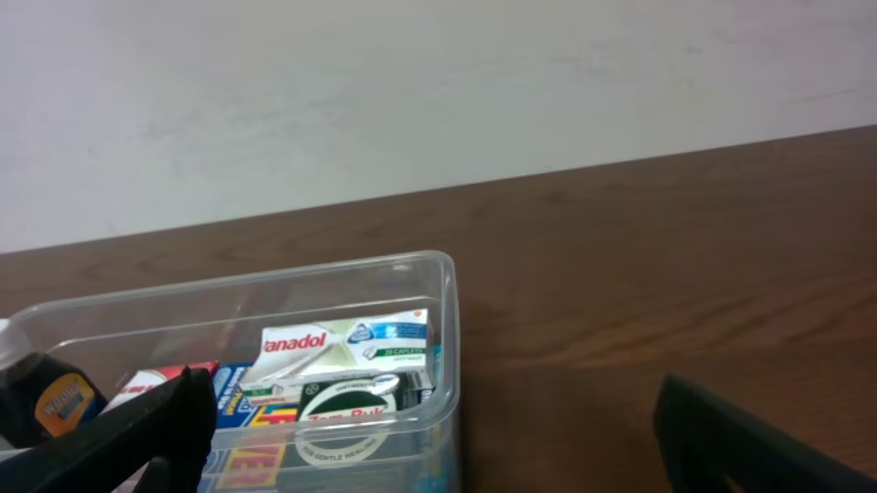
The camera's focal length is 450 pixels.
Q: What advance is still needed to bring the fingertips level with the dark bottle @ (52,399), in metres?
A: 0.164
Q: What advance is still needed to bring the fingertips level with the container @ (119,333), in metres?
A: 0.207
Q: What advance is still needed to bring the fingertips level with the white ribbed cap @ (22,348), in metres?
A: 0.174
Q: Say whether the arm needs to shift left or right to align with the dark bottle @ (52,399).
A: left
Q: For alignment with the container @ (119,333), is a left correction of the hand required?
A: Yes
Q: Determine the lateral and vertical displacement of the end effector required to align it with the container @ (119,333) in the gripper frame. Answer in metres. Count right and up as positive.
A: [-0.244, -0.132]
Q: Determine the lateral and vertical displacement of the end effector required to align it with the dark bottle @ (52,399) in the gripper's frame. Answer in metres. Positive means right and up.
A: [-0.271, -0.158]
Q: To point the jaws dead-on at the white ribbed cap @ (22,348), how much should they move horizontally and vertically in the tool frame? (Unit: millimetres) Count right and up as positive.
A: [-287, -121]
